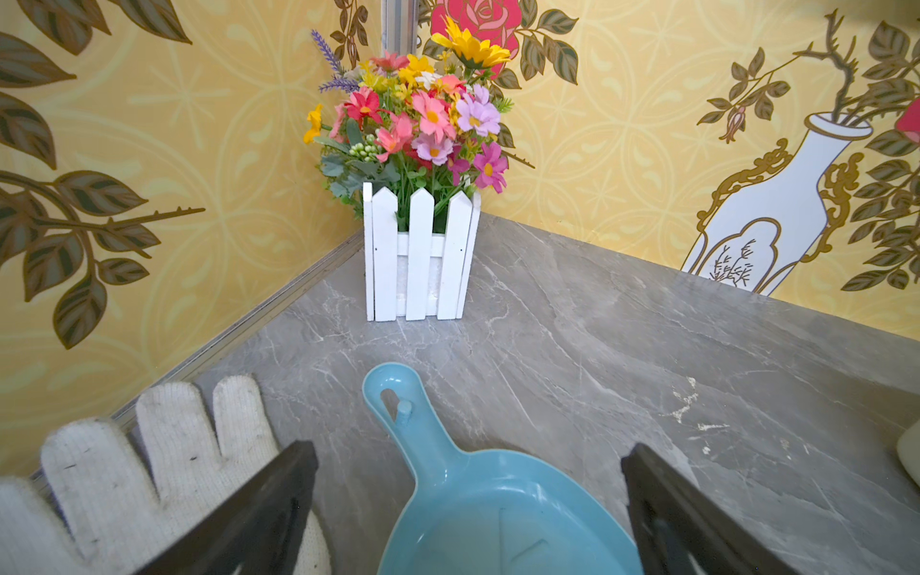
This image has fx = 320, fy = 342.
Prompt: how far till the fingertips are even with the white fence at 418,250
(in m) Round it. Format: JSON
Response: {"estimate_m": 0.18}

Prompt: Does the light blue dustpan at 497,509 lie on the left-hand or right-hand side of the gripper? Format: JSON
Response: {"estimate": "right"}

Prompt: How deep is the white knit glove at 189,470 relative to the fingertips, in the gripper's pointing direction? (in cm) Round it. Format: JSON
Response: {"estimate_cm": 5}

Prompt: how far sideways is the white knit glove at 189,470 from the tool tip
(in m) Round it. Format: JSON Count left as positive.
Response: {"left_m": 0.15}

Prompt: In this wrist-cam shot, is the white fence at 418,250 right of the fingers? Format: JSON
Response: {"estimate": false}

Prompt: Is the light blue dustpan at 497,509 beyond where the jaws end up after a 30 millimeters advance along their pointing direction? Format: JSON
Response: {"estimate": true}

